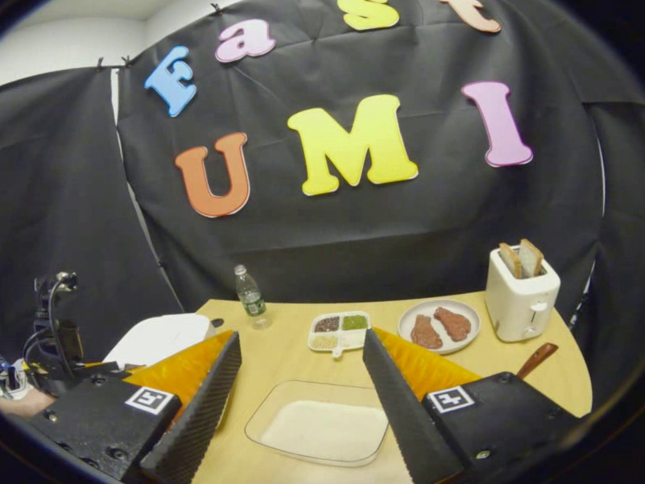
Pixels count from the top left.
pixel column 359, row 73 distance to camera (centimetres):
63.8
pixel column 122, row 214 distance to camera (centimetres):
82.7
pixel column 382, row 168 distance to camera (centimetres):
71.0
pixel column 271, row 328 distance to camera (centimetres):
68.7
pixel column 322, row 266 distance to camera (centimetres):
82.4
